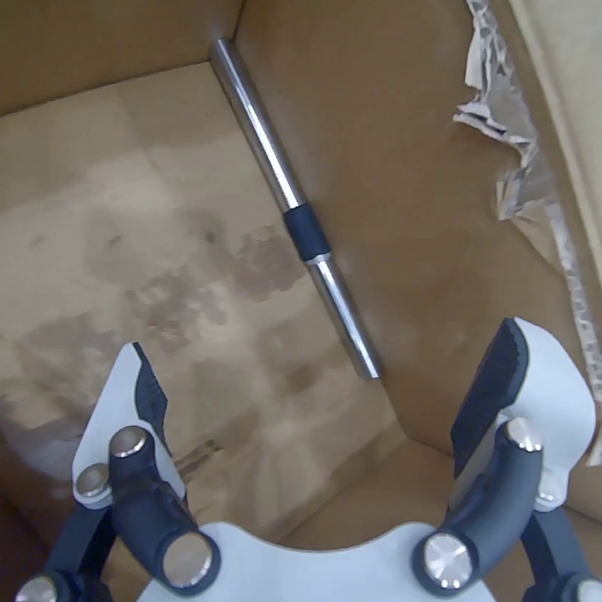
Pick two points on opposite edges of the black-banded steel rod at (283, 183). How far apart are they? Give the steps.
Real span ≈ 23.4 cm
Opposite edges: (217, 40), (373, 378)
Span in pixels = √((373 - 217)² + (378 - 40)²) = 372 px
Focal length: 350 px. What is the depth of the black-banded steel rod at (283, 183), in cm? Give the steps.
Distance = focal length · real span / span in pixels = 350 · 23.4 / 372 = 22.0 cm
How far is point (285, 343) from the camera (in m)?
0.23
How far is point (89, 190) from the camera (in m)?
0.18
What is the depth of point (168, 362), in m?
0.20
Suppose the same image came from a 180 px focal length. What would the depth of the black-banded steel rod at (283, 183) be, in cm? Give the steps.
Distance = focal length · real span / span in pixels = 180 · 23.4 / 372 = 11.3 cm
